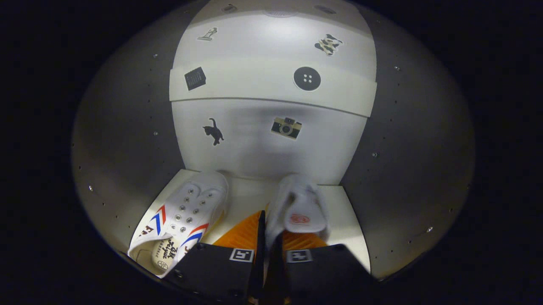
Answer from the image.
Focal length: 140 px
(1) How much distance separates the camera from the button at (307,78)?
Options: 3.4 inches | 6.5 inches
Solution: 6.5 inches
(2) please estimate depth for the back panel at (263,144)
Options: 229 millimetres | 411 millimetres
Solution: 229 millimetres
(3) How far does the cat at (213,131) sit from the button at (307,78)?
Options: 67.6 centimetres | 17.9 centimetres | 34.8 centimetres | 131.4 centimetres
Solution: 17.9 centimetres
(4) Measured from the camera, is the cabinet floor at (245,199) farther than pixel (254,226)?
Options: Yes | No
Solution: Yes
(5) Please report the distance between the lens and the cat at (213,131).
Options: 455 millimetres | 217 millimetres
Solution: 217 millimetres
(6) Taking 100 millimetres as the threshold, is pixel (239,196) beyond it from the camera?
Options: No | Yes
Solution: Yes
